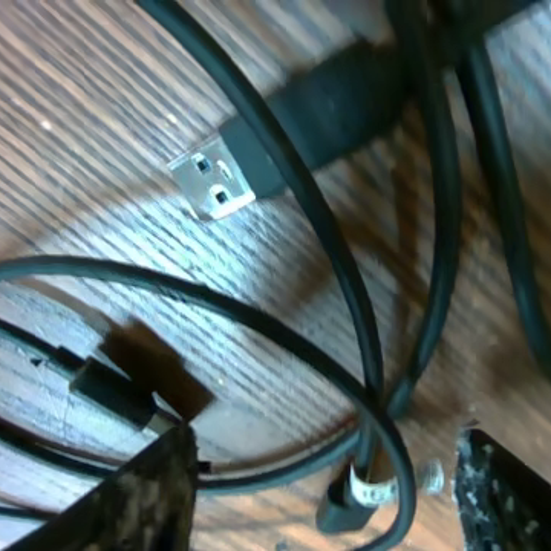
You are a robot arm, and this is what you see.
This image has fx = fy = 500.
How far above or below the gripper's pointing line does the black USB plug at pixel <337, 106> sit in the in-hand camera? 2.4 in up
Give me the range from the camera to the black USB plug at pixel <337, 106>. roughly 3.0 in
